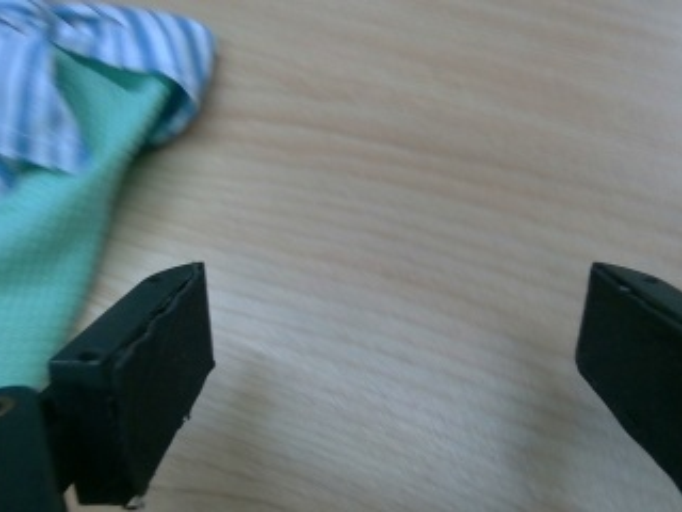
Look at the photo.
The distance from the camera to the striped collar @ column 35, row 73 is 13.3 centimeters.
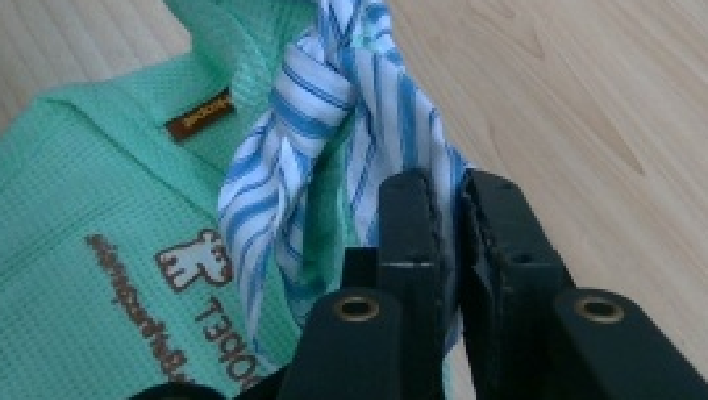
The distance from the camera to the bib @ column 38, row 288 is 19.0 centimeters.
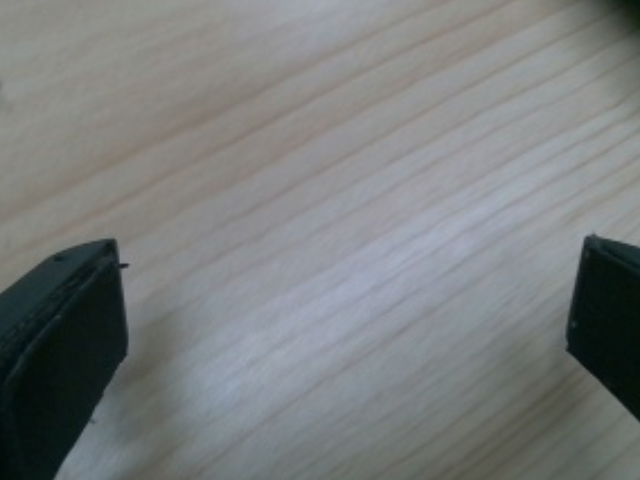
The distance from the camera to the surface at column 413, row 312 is 11.3 centimeters.
